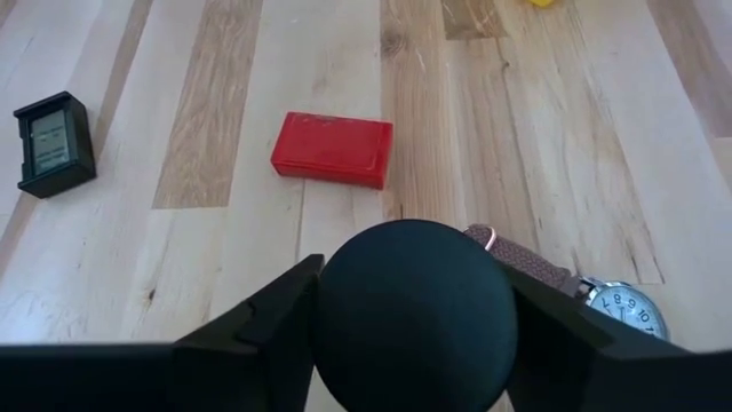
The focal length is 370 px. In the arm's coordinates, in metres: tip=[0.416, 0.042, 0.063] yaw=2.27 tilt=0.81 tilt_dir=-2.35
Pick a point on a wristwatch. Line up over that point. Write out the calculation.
Wristwatch: pixel (613, 298)
Spot straight below the gripper: (402, 270)
Offset right in the picture: about 0.088 m
Offset up in the picture: about 0.002 m
Picture right, in the arm's axes = (cos(yaw), sin(yaw)) = (cos(2.27), sin(2.27)) = (-0.644, 0.765)
Picture up, in the arm's axes = (-sin(yaw), cos(yaw)) = (-0.765, -0.644)
Move = offset right * picture right + offset up * picture up = 0.088 * (-0.644, 0.765) + 0.002 * (-0.765, -0.644) = (-0.058, 0.066) m
Goal = tip + move = (0.416, 0.042) + (-0.058, 0.066) = (0.358, 0.108) m
Length of the move = sqrt((-0.058)^2 + 0.066^2) = 0.088 m
Lined up before moving (within 0.02 m)? 0.088 >= 0.02, so no
